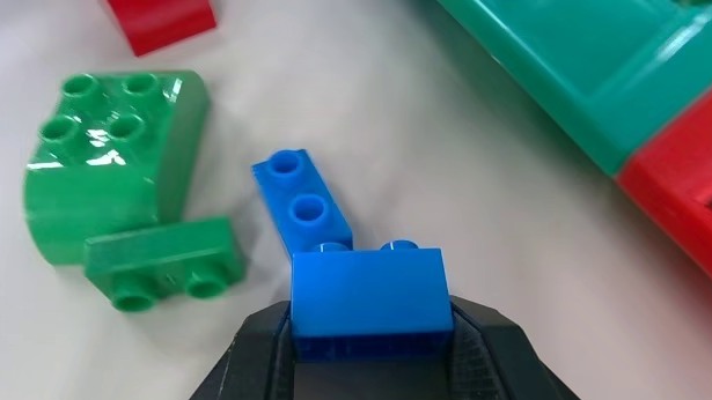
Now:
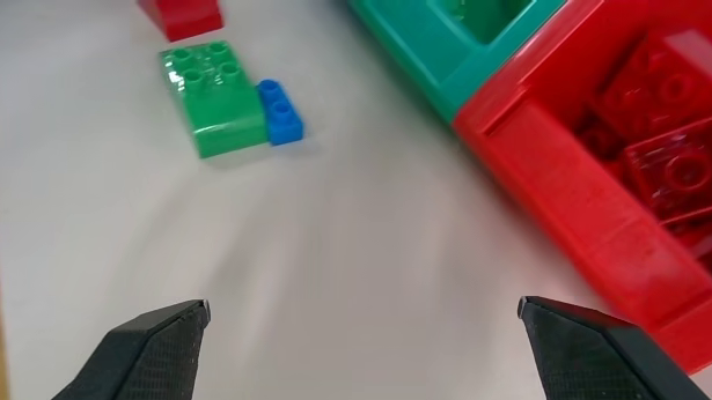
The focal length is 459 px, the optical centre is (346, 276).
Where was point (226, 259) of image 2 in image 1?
out of view
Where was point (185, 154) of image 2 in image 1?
hidden
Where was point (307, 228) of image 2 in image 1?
hidden
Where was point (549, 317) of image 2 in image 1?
on the gripper
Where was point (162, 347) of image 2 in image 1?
on the gripper
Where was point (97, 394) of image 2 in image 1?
on the gripper
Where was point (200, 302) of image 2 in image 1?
on the gripper
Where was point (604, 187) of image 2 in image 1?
out of view
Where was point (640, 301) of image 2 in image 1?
out of view
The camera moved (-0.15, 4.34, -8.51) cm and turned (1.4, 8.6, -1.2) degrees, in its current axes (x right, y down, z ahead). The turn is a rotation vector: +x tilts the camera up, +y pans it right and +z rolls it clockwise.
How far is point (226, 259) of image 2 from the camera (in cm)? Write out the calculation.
Same point in image 1: out of view, so can't triangulate
Estimated depth ≈ 18.5 cm
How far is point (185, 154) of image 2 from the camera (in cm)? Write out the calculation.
Same point in image 1: hidden, so can't triangulate
Estimated depth ≈ 21.1 cm
